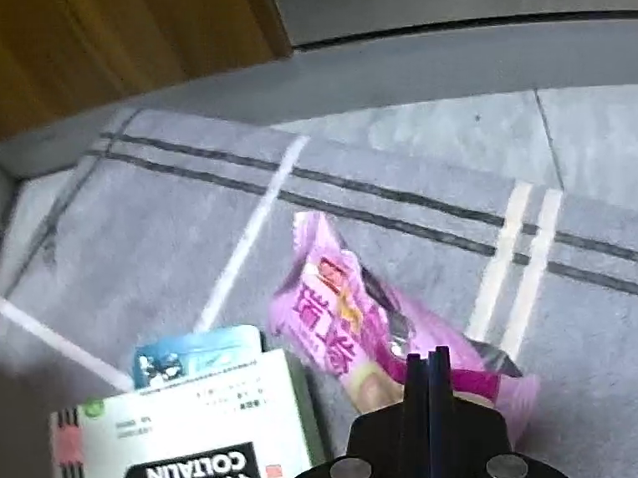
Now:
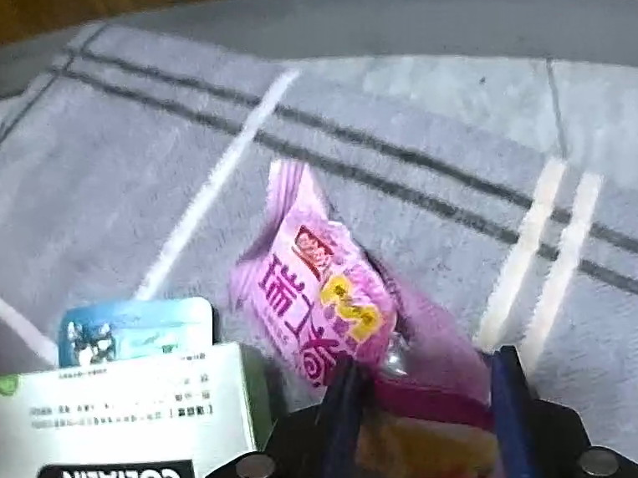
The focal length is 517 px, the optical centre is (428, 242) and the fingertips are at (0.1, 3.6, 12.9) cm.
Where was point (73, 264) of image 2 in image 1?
[139, 311]
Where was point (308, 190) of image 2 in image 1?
[325, 231]
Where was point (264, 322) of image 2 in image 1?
[299, 338]
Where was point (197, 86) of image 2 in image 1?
[225, 157]
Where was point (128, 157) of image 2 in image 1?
[174, 221]
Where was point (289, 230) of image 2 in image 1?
[313, 262]
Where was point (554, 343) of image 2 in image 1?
[532, 330]
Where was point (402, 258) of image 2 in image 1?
[404, 278]
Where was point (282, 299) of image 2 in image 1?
[312, 316]
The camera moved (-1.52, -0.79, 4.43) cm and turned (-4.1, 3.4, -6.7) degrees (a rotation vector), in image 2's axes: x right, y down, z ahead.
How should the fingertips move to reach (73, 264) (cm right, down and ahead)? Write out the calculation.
Same point in image 1: (139, 311)
Lens distortion: too large to triangulate
Depth by eye ≈ 17.1 cm
Right of the camera ≈ -14.3 cm
Down from the camera ≈ 0.9 cm
Offset = (right, down, depth) - fingertips = (-14.3, 0.9, 17.1) - (0.1, 3.6, 12.9) = (-14.4, -2.7, 4.2) cm
Would closing now pinch that exact spot? no
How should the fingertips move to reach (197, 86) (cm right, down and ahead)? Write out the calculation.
Same point in image 1: (225, 157)
Lens distortion: too large to triangulate
Depth by eye ≈ 20.6 cm
Right of the camera ≈ -10.3 cm
Down from the camera ≈ -7.0 cm
Offset = (right, down, depth) - fingertips = (-10.3, -7.0, 20.6) - (0.1, 3.6, 12.9) = (-10.4, -10.6, 7.7) cm
Would closing now pinch that exact spot? no
